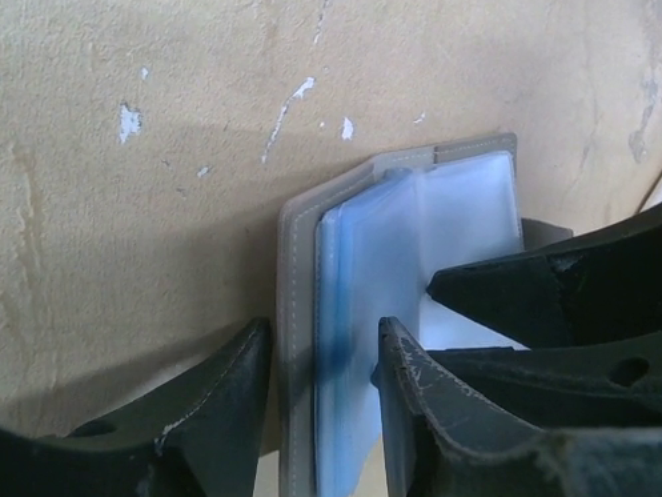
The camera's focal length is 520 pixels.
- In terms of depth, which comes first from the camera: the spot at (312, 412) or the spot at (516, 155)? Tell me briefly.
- The spot at (312, 412), by the look of it.
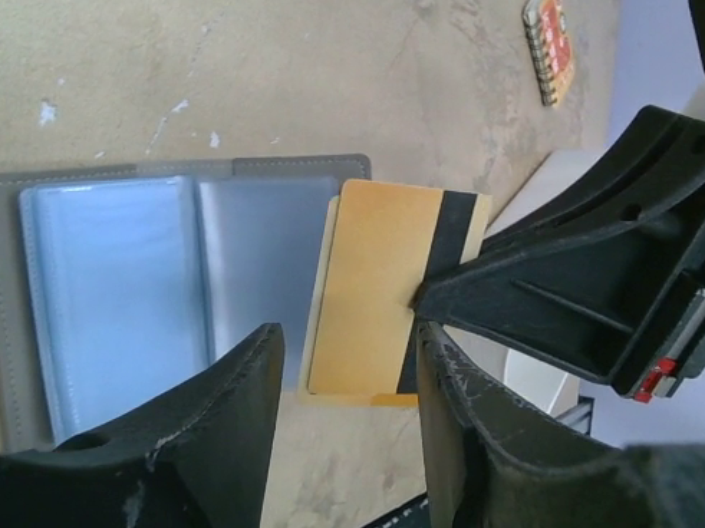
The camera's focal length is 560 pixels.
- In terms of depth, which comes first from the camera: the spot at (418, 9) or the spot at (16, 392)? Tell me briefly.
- The spot at (16, 392), by the look of it.
